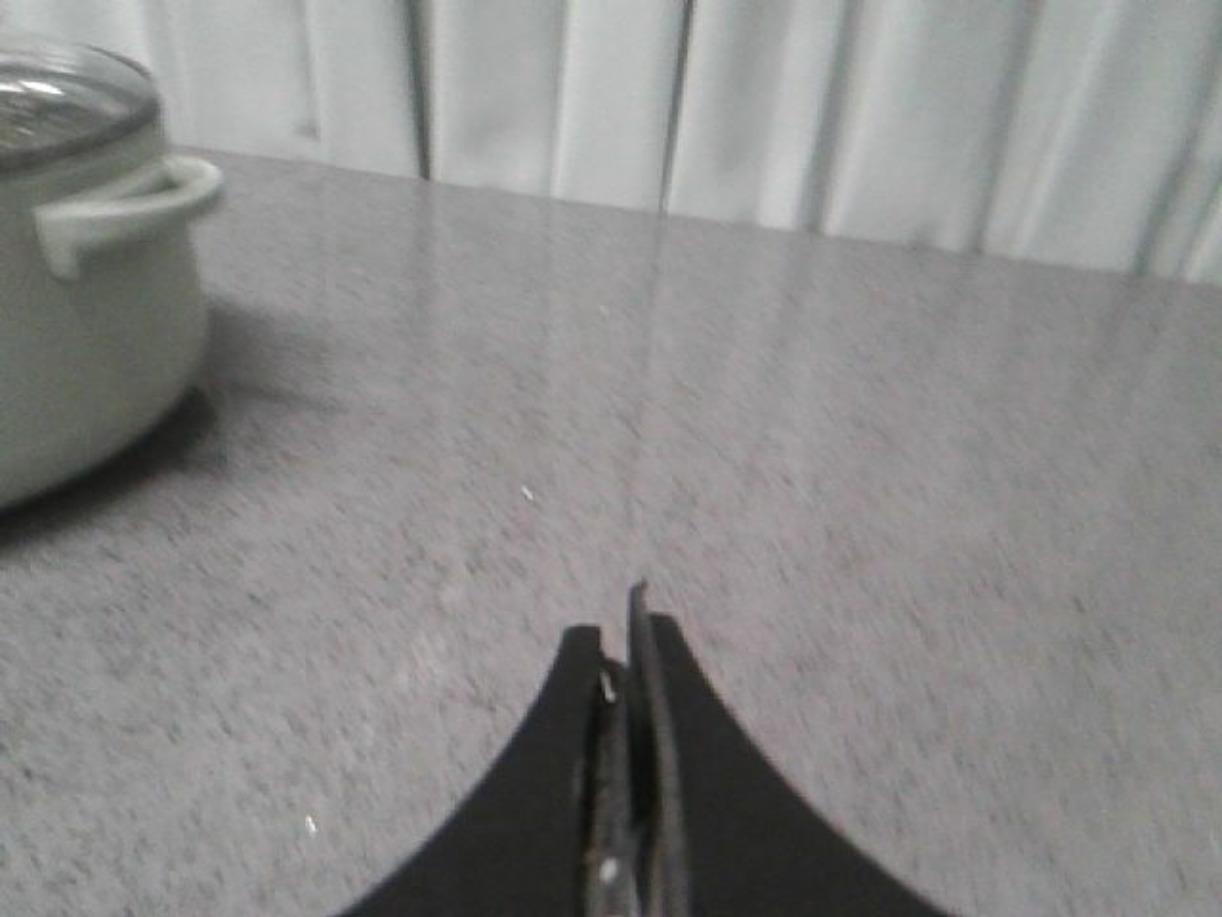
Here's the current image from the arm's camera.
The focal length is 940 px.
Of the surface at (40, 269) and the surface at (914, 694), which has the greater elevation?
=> The surface at (40, 269).
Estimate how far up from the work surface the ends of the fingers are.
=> Roughly 14.7 cm.
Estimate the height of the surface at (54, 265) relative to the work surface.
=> Roughly 10.2 cm.
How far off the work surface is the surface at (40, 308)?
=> Roughly 8.8 cm.
